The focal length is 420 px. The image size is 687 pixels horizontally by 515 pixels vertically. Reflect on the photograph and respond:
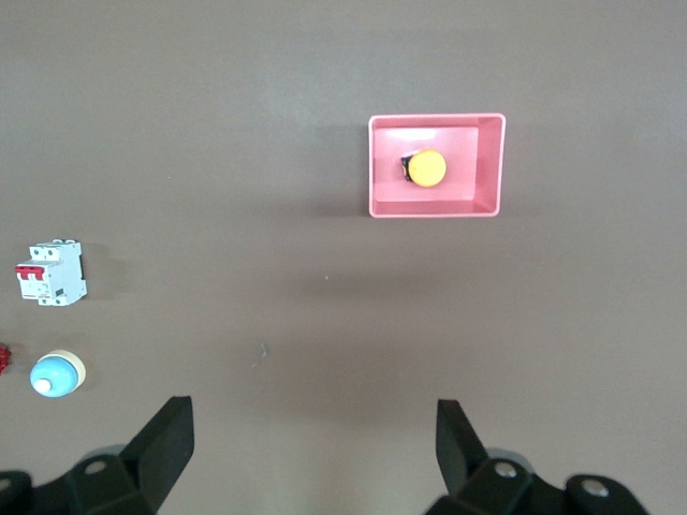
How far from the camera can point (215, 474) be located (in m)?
0.64

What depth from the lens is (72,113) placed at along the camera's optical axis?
51.0 centimetres

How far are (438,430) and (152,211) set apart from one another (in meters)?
0.50

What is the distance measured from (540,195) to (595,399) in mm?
314

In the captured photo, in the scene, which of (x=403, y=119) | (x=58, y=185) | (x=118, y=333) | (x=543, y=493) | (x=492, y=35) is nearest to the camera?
(x=543, y=493)

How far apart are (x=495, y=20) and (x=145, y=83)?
1.383 ft

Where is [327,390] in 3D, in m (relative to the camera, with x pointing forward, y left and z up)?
(0.600, 0.026, -0.189)

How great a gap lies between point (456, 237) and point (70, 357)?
0.56 metres

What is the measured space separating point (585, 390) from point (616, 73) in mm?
422

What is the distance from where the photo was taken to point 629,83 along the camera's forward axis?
490 millimetres

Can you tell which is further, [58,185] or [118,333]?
[118,333]

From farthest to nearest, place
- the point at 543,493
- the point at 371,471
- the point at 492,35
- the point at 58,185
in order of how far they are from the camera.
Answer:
the point at 371,471, the point at 58,185, the point at 492,35, the point at 543,493

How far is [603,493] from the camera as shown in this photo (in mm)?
93

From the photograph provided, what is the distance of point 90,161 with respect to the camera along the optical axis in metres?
0.53

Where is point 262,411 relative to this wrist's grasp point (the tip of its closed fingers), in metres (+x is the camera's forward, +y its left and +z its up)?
(0.447, 0.113, -0.165)

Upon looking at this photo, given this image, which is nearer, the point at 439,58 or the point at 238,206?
the point at 439,58

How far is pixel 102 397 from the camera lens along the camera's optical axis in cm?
61.1

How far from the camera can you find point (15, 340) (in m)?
0.59

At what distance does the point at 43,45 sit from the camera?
49.2cm

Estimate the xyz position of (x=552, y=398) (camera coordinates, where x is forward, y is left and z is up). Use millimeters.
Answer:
(597, -298, -202)

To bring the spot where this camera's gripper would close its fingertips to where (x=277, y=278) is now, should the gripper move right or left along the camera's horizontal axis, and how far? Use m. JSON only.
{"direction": "left", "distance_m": 0.082}

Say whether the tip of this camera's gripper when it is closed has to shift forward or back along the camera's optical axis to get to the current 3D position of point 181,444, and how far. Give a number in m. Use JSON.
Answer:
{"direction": "back", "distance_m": 0.022}

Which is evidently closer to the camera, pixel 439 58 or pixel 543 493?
pixel 543 493

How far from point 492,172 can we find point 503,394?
326 millimetres

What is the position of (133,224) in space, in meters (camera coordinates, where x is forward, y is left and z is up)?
(0.545, 0.280, 0.045)

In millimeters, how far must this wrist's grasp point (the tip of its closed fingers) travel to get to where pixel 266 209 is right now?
403

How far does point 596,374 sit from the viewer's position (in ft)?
1.92
